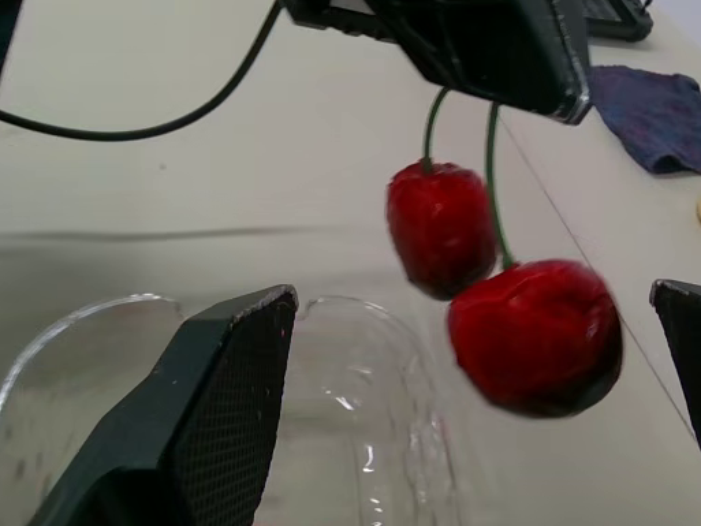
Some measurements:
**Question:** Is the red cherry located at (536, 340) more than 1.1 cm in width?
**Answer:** Yes.

